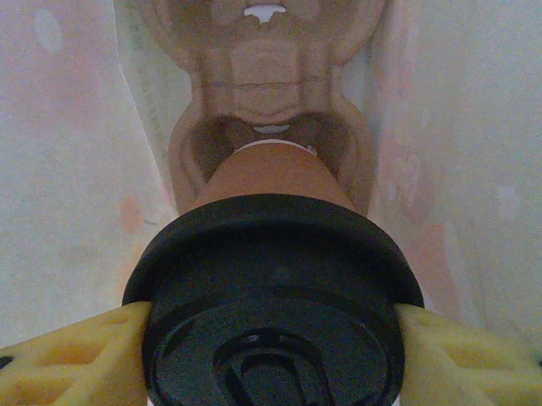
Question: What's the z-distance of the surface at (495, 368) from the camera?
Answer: Its depth is about 7.0 centimetres.

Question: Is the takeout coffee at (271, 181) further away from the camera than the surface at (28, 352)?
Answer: Yes

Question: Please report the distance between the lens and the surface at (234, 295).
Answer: Maybe 6.8 centimetres.

